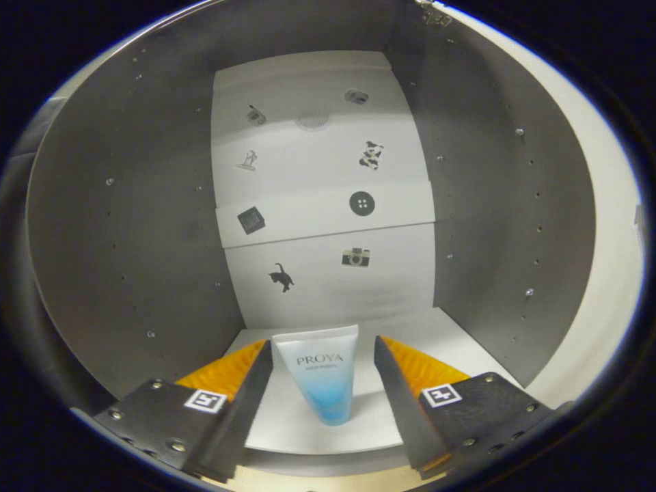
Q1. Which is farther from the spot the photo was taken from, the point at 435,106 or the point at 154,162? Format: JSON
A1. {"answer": "point at 435,106"}

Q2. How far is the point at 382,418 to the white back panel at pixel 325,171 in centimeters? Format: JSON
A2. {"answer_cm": 36.7}

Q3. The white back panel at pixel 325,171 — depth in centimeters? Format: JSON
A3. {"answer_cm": 32.8}

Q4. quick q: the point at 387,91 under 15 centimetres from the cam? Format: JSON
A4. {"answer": false}

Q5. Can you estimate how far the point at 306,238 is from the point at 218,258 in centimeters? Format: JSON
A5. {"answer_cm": 14.2}

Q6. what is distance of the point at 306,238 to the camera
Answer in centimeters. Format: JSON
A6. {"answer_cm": 34.1}

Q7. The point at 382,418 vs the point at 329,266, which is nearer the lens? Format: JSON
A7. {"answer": "point at 382,418"}

